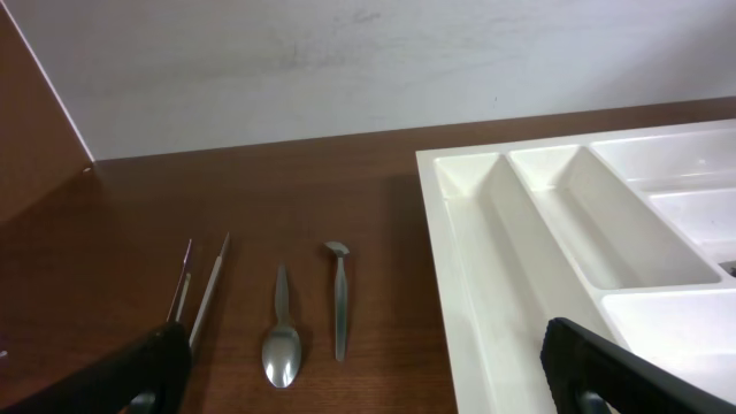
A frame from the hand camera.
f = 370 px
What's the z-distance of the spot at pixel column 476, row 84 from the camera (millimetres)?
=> That's 570 mm.
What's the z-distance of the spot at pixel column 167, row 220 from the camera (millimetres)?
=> That's 463 mm.
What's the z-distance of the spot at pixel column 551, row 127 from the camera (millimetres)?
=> That's 550 mm.
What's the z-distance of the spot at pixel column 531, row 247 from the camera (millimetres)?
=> That's 326 mm.
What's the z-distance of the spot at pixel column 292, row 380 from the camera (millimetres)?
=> That's 258 mm.
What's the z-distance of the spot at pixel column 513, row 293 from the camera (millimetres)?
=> That's 307 mm.
